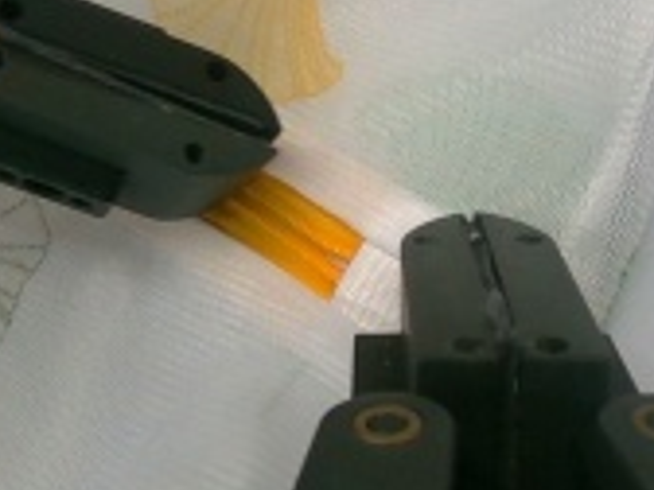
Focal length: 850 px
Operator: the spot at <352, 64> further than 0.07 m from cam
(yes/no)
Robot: yes
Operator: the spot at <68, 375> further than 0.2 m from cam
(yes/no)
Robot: no
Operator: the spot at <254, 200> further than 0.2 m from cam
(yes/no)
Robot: no
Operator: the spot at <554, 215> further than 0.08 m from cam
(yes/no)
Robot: yes
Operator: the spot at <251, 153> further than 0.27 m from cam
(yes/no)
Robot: no
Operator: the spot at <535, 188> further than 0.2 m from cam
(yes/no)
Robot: no
